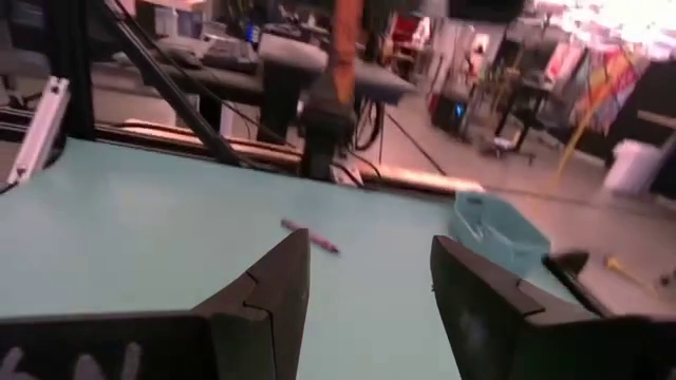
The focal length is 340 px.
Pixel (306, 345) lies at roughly 11.9 in from the camera.
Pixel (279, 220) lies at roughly 18.2 in from the camera.
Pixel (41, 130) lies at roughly 16.9 in from the camera.
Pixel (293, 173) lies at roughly 23.3 in from the camera.
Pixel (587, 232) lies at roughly 120.6 in from the camera.
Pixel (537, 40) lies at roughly 154.4 in from the camera.
